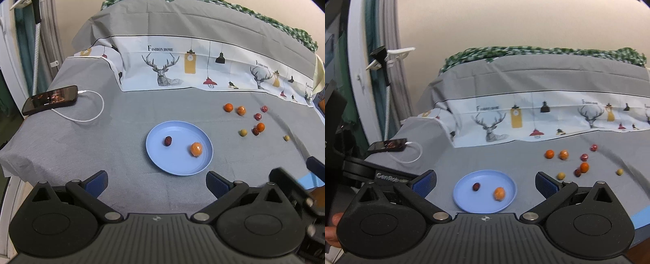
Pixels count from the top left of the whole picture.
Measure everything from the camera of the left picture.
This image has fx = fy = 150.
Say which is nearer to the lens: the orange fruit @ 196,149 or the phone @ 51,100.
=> the phone
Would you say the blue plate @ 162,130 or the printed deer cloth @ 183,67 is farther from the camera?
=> the printed deer cloth
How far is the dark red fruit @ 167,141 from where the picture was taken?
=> approximately 44.5 centimetres
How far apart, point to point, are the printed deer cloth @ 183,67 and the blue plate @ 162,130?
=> approximately 42.1 centimetres
